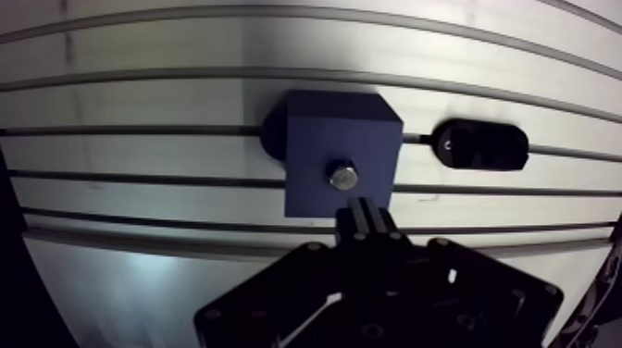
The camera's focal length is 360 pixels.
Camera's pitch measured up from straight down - 28 deg
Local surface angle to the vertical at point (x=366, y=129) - 88 deg
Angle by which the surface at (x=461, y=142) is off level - 12 deg
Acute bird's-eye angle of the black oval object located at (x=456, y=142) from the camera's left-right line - 1 deg
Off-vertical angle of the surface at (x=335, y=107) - 0 deg
